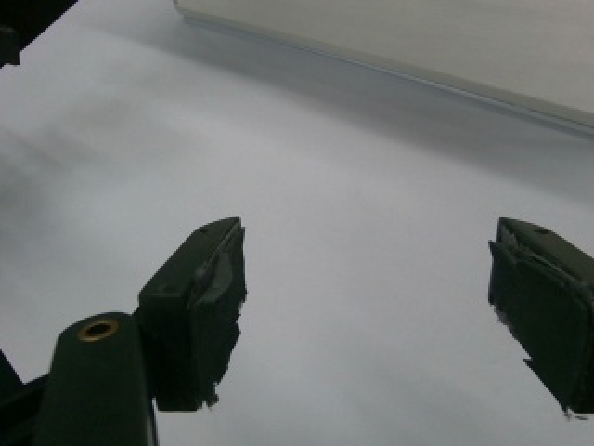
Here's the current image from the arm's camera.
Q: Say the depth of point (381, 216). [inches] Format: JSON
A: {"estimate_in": 9.2}
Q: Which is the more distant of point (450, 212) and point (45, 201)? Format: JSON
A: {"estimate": "point (45, 201)"}
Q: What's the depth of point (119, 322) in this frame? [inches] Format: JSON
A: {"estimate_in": 2.8}
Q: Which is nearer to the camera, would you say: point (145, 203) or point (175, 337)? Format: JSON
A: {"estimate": "point (175, 337)"}
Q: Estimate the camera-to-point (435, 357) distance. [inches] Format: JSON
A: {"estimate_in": 7.4}
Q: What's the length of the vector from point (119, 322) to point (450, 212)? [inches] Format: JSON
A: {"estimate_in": 7.4}
